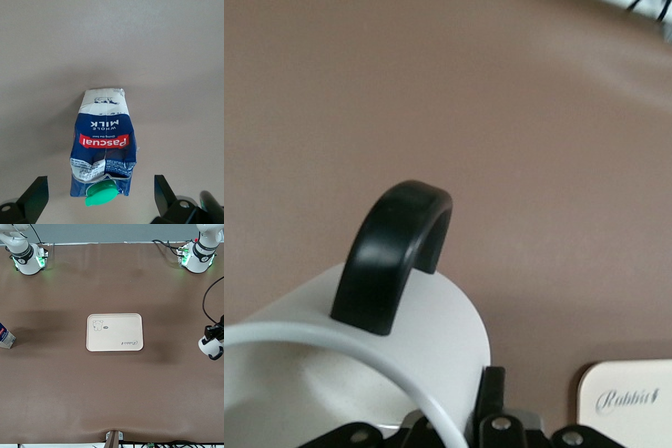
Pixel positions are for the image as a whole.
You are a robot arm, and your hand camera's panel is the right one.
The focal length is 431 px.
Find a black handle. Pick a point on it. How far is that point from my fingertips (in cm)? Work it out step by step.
Where the fingertips would meet: pixel (478, 406), depth ≈ 16.4 cm
Black handle: pixel (393, 256), depth ≈ 10.1 cm
Forward = object depth - fingertip depth = 10.1 - 16.4 = -6.3 cm
Right of the fingertips ≈ -1.6 cm
Down from the fingertips ≈ -5.9 cm
Straight-line distance = √(forward² + right² + down²) = √((-6.3)² + (-1.6)² + (-5.9)²) = 8.8 cm
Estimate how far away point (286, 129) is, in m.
0.396
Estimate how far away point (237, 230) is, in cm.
37.7
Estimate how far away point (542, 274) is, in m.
0.478
